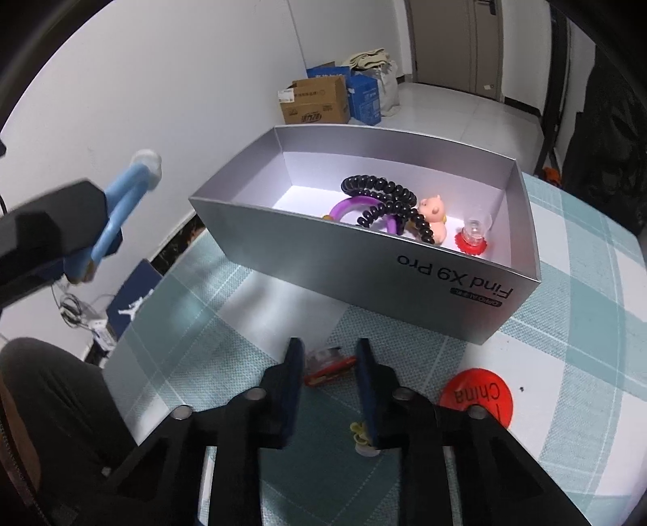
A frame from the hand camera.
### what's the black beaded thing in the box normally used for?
It's normally worn as jewelry.

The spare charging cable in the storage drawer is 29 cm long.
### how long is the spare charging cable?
29 cm

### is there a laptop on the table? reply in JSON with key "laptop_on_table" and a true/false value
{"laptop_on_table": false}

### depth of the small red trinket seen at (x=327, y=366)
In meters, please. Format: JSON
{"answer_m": 0.110}

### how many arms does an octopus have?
eight arms

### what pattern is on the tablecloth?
blue-green and white checks

